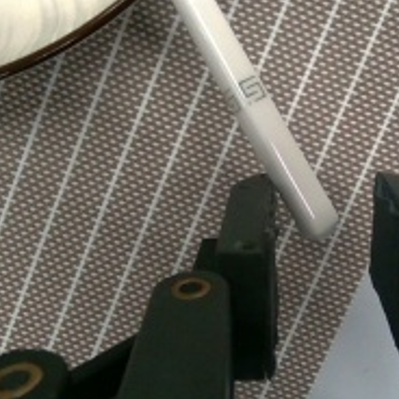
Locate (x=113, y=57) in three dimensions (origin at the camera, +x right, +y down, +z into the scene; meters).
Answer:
(-0.023, -0.039, 0.134)

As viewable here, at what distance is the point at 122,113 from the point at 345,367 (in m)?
0.10

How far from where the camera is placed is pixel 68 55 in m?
0.14

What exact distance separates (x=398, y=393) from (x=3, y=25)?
0.15 m

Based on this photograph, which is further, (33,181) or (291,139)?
(33,181)

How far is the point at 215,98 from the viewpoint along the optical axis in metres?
0.13

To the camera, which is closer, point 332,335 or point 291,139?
point 291,139

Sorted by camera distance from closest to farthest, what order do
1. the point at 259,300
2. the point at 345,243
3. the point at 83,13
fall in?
the point at 259,300, the point at 83,13, the point at 345,243

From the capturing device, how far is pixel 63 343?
0.15 metres

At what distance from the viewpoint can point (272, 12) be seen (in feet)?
0.41

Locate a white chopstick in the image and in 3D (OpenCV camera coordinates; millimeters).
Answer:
[259, 111], at (12, -17, 90)

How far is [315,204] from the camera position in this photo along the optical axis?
93mm

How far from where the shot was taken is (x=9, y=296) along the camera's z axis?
5.91 inches

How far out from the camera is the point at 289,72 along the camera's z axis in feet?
0.42

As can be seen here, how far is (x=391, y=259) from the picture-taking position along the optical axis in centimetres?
8.6

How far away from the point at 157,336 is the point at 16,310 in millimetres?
101

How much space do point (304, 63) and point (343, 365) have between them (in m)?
0.09

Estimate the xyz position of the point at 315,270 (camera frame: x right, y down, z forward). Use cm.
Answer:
(3.4, 2.1, 13.5)
